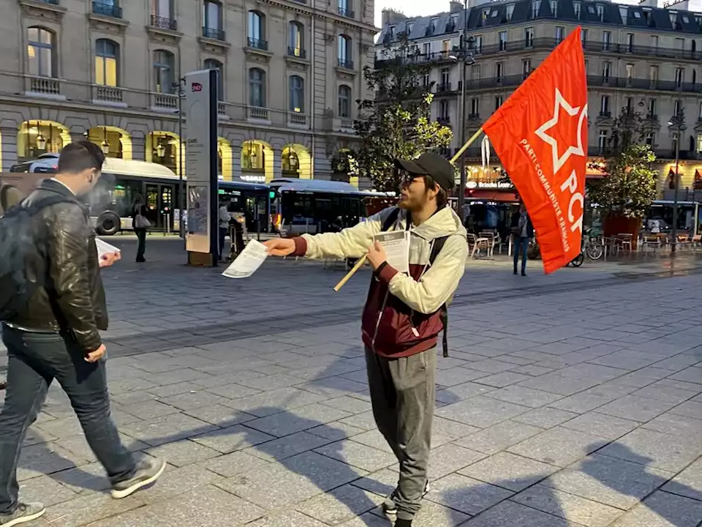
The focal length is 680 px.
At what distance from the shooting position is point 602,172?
2492cm

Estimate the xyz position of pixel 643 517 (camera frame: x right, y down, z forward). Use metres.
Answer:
(1.46, 1.27, 3.34)

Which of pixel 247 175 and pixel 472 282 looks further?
pixel 247 175

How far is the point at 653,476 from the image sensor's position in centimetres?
387

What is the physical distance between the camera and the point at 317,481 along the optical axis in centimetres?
374

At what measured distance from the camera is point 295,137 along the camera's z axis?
141ft

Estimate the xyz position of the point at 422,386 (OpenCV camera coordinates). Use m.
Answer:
(0.33, 0.56, 3.08)

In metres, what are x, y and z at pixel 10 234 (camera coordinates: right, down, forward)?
(-1.49, -0.13, 2.98)

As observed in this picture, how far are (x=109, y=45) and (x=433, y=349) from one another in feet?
119

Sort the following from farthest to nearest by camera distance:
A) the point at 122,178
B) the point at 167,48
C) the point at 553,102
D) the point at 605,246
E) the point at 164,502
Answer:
1. the point at 167,48
2. the point at 122,178
3. the point at 605,246
4. the point at 553,102
5. the point at 164,502

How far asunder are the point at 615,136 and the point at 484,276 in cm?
1545

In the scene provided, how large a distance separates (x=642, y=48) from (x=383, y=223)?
2582 inches

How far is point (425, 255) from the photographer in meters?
3.04

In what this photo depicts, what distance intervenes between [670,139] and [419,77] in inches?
1776

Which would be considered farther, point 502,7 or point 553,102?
point 502,7

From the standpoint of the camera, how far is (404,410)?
10.1 feet

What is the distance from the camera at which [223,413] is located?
4.90 m

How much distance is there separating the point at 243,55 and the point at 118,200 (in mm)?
15663

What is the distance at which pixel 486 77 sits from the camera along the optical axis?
201ft

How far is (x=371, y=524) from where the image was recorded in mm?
3270

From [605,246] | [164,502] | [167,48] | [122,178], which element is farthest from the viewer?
[167,48]

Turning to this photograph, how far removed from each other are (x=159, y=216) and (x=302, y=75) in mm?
15832

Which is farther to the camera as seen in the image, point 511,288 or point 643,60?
point 643,60
